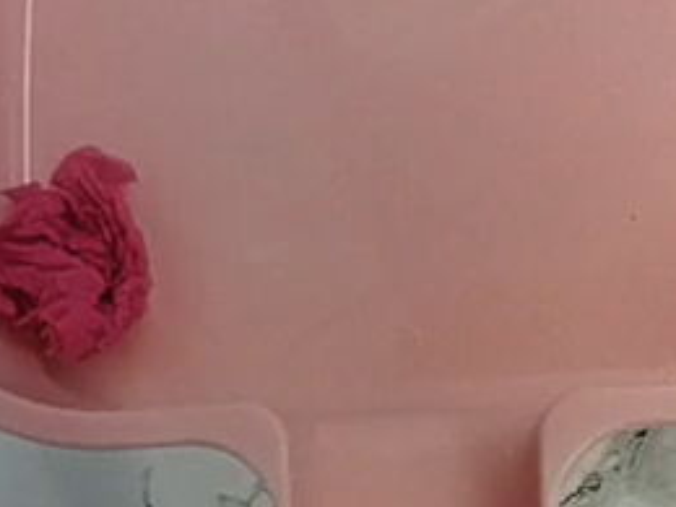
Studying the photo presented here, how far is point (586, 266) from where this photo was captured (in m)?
0.112

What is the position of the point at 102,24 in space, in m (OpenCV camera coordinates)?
(-0.037, -0.036, 0.132)

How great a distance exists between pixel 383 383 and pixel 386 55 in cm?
4.6

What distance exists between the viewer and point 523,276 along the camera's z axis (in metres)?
0.113

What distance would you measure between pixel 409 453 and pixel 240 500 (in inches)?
8.51

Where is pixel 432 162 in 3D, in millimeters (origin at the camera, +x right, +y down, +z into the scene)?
(13, -12, 118)

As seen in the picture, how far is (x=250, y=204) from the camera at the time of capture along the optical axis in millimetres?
122

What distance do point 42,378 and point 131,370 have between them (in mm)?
14

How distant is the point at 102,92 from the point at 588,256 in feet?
0.247

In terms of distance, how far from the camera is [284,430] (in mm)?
81

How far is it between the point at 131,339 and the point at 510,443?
6.3 centimetres

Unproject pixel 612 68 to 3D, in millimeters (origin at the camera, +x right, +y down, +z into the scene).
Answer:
(38, -26, 116)

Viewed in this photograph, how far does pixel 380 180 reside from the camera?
0.119 m

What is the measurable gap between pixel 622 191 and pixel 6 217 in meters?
0.087

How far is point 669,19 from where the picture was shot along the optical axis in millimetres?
116

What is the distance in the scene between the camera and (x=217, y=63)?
0.127m

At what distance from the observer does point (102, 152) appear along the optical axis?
0.127m

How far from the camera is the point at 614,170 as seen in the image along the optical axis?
11.4 centimetres
